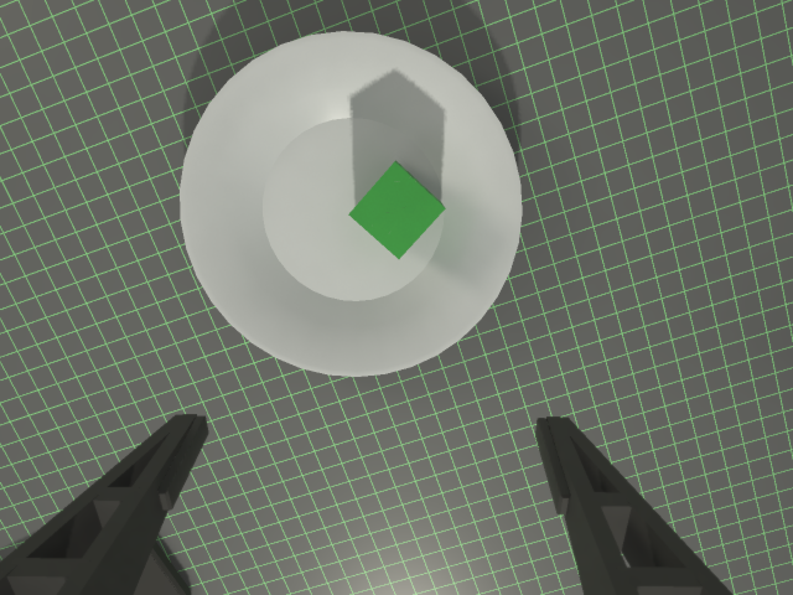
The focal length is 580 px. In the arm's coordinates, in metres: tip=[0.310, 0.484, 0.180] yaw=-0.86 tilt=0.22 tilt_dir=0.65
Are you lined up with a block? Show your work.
Block: pixel (397, 210)
Going straight down, the gripper lands at: (391, 263)
Gap right in the picture ≈ 0.003 m
Gap up in the picture ≈ 0.029 m
Picture right, in the arm's axes = (cos(yaw), sin(yaw)) = (cos(-0.86), sin(-0.86)) = (0.652, -0.758)
Picture up, in the arm's axes = (-sin(yaw), cos(yaw)) = (0.758, 0.652)
Move = gap right × picture right + gap up × picture up = 0.003 × (0.652, -0.758) + 0.029 × (0.758, 0.652) = (0.024, 0.017) m
New position = tip + move = (0.310, 0.484) + (0.024, 0.017) = (0.334, 0.501) m
Distance to move = √(0.024² + 0.017²) = 0.029 m
Lined up (within 0.02 m)? 0.029 ≥ 0.02, so no
